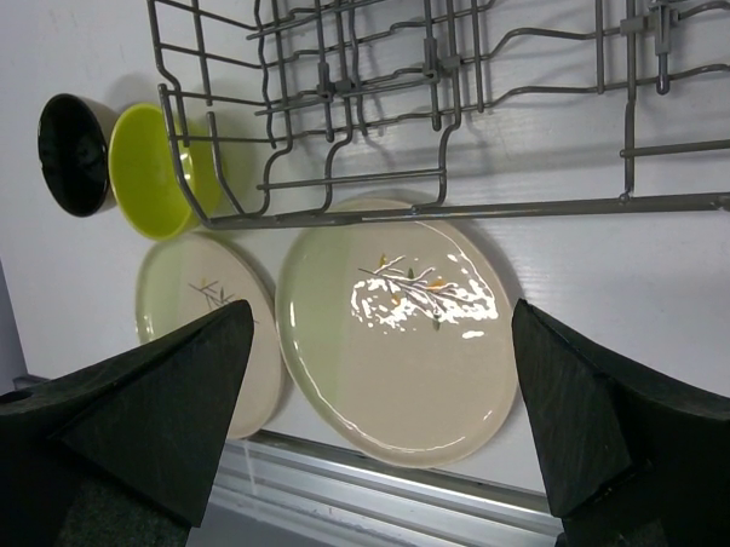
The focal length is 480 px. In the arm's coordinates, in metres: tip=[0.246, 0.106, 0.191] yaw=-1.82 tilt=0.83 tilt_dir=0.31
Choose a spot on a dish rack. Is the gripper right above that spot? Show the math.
Dish rack: pixel (340, 92)
Going straight down, the gripper lands at: (533, 234)
Gap right in the image ~ -0.140 m
Gap up in the image ~ 0.093 m
Image right, in the arm's axes = (cos(yaw), sin(yaw)) = (cos(-1.82), sin(-1.82)) = (-0.247, -0.969)
Image up, in the arm's axes = (-sin(yaw), cos(yaw)) = (0.969, -0.247)
Move = gap right * image right + gap up * image up = -0.140 * (-0.247, -0.969) + 0.093 * (0.969, -0.247) = (0.125, 0.113) m
Goal = tip + move = (0.246, 0.106) + (0.125, 0.113) = (0.371, 0.219) m
Distance to move = sqrt(0.125**2 + 0.113**2) = 0.169 m
Lined up (within 0.02 m)? 0.169 >= 0.02, so no
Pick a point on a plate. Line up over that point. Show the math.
Plate: pixel (394, 311)
Going straight down, the gripper lands at: (533, 234)
Gap right in the image ~ -0.098 m
Gap up in the image ~ -0.065 m
Image right, in the arm's axes = (cos(yaw), sin(yaw)) = (cos(-1.82), sin(-1.82)) = (-0.247, -0.969)
Image up, in the arm's axes = (-sin(yaw), cos(yaw)) = (0.969, -0.247)
Move = gap right * image right + gap up * image up = -0.098 * (-0.247, -0.969) + (-0.065) * (0.969, -0.247) = (-0.039, 0.111) m
Goal = tip + move = (0.246, 0.106) + (-0.039, 0.111) = (0.207, 0.217) m
Distance to move = sqrt((-0.039)**2 + 0.111**2) = 0.118 m
Lined up before the move (within 0.02 m)? 0.118 >= 0.02, so no
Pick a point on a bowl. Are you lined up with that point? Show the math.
Bowl: pixel (151, 201)
Going straight down, the gripper lands at: (533, 234)
Gap right in the image ~ -0.328 m
Gap up in the image ~ 0.009 m
Image right, in the arm's axes = (cos(yaw), sin(yaw)) = (cos(-1.82), sin(-1.82)) = (-0.247, -0.969)
Image up, in the arm's axes = (-sin(yaw), cos(yaw)) = (0.969, -0.247)
Move = gap right * image right + gap up * image up = -0.328 * (-0.247, -0.969) + 0.009 * (0.969, -0.247) = (0.090, 0.316) m
Goal = tip + move = (0.246, 0.106) + (0.090, 0.316) = (0.336, 0.422) m
Distance to move = sqrt(0.090**2 + 0.316**2) = 0.329 m
Lined up (within 0.02 m)? 0.329 >= 0.02, so no
